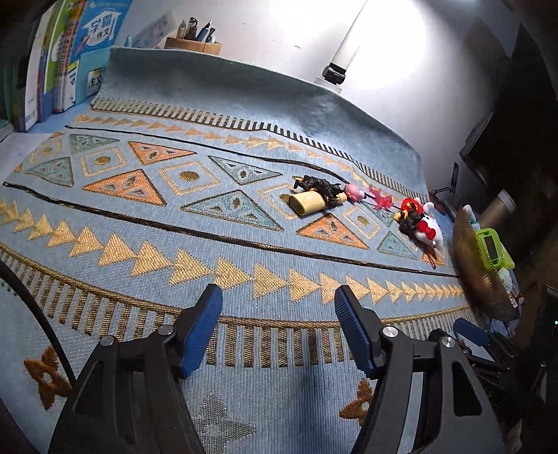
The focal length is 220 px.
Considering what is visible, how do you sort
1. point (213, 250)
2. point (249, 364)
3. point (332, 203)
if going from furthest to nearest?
point (332, 203) > point (213, 250) > point (249, 364)

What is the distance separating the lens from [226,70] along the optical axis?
0.225 metres

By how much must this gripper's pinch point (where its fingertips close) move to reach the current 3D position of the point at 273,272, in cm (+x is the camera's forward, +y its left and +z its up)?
(1.9, 0.2, 0.6)

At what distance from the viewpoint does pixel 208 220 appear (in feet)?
0.520

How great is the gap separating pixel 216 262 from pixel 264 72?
25.7 cm

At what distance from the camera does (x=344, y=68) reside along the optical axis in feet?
0.801

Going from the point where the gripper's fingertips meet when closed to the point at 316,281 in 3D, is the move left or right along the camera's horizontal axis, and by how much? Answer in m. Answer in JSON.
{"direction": "right", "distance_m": 0.030}

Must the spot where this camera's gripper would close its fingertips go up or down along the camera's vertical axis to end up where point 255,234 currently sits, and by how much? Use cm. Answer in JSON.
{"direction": "up", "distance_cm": 3.4}

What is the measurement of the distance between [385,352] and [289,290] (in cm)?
8.8

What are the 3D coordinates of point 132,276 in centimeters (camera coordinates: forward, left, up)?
(10.8, 8.8, -2.7)

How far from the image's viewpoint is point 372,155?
0.357 metres

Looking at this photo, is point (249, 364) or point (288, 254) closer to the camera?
point (249, 364)

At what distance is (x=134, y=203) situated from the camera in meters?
0.140

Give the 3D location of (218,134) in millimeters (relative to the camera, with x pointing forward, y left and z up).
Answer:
(252, 76, 128)

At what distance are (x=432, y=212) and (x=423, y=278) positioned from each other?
0.289 meters

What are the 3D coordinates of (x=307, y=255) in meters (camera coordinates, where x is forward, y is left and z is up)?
(0.174, -0.026, -0.018)

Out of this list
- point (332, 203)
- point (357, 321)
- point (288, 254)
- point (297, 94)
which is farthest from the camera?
point (297, 94)

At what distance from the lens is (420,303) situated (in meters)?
0.188

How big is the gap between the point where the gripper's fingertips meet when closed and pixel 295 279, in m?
0.027

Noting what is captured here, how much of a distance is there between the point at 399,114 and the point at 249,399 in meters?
0.520

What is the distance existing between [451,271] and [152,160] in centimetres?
45.4

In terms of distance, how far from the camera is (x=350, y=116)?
303 millimetres

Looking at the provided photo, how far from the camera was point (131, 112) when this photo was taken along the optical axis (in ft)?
0.728

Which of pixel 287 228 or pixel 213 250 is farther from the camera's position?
pixel 287 228

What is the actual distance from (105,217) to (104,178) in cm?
4.8

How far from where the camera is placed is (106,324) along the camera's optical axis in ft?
0.271

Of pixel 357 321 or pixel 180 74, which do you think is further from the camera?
pixel 180 74
